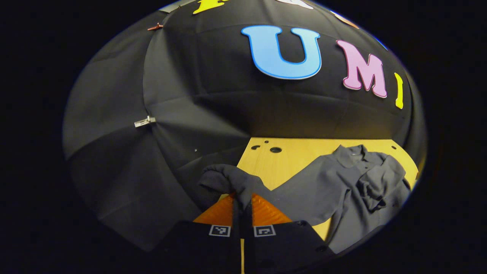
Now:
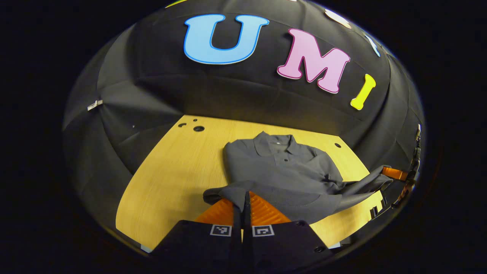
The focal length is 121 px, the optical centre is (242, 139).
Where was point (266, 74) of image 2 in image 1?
[334, 87]
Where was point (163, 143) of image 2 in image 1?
[245, 168]
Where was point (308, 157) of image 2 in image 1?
[379, 162]
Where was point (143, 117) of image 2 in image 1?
[206, 139]
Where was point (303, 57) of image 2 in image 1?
[357, 67]
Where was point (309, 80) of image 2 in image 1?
[367, 88]
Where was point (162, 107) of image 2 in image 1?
[227, 129]
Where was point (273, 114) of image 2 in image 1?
[342, 127]
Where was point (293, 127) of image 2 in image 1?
[357, 138]
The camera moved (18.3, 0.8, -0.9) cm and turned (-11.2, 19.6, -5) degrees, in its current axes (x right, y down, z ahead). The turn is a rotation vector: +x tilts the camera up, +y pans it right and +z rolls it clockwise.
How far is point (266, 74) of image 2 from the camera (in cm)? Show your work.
In image 1: (334, 87)
Lens distortion: too large to triangulate
Depth by eye ≈ 43.6 cm
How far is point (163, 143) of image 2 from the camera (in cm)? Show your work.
In image 1: (245, 168)
Lens distortion: too large to triangulate
Depth by eye ≈ 42.4 cm
